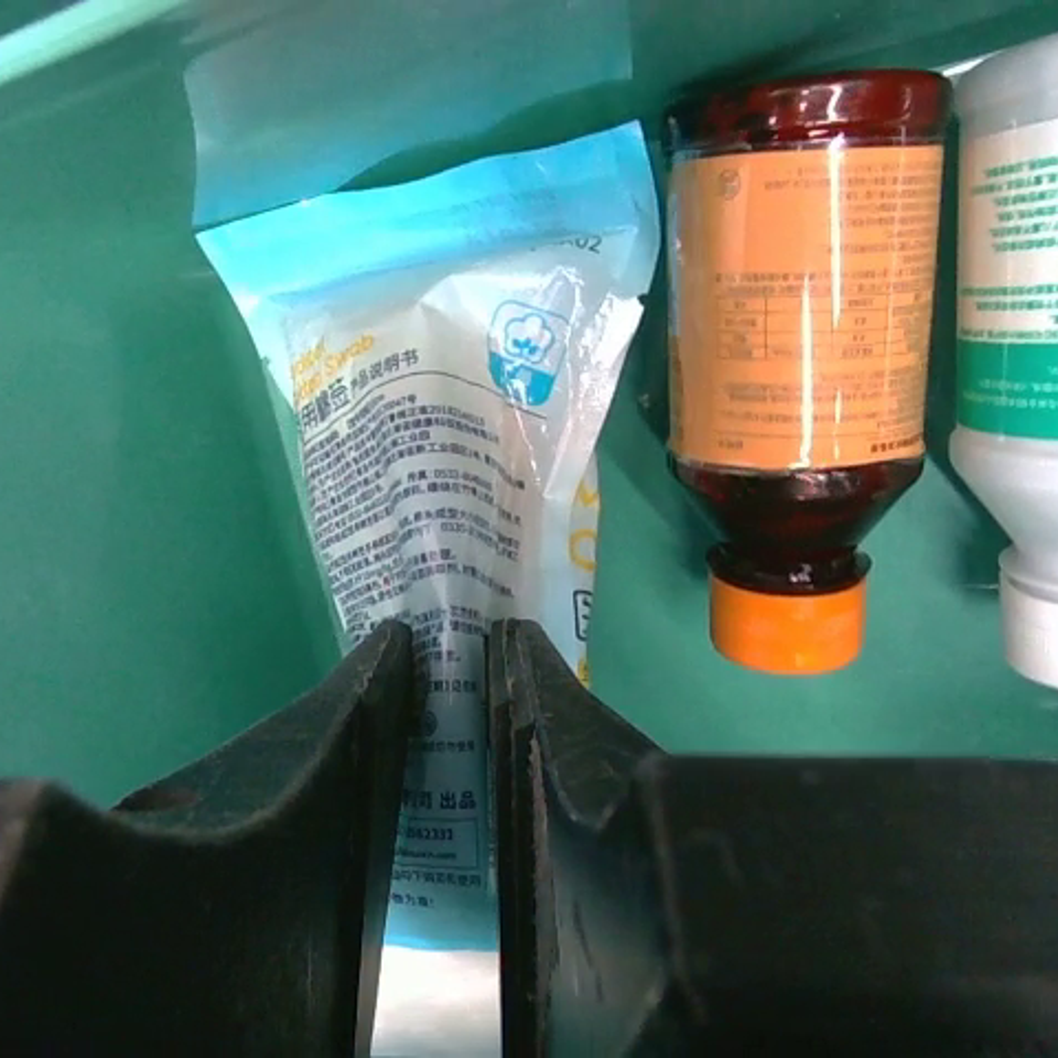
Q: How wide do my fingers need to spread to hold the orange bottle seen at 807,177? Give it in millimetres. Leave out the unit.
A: 40
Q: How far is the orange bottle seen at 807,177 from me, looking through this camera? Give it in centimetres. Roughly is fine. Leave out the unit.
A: 13
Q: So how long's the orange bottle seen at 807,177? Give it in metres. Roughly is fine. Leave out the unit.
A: 0.10
